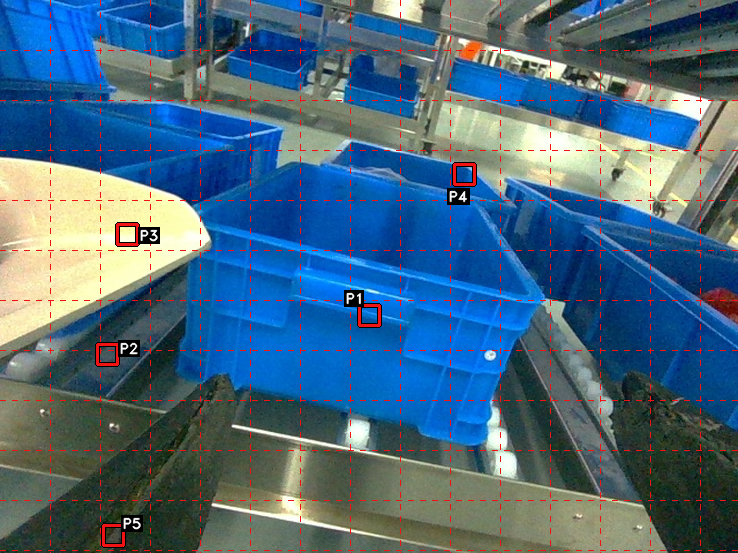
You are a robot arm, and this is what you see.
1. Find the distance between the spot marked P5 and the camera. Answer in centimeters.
It's 6.1 cm away.
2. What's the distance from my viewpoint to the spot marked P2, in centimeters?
Around 41.8 cm.
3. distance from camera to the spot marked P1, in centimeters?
I'd say 37.2 cm.
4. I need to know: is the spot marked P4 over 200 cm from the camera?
no
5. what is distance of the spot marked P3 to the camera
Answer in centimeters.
30.7 cm.
